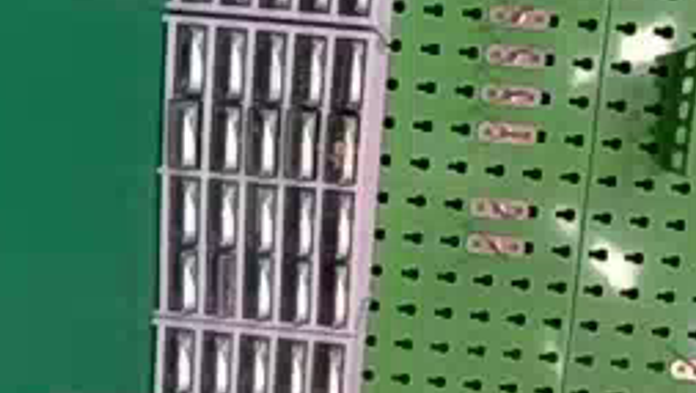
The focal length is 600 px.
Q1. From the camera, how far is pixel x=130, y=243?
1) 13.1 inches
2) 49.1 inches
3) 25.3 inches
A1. 3)

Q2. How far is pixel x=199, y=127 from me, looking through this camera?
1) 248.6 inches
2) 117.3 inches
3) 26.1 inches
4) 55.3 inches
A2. 3)

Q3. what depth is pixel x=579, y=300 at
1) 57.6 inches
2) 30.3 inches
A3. 2)

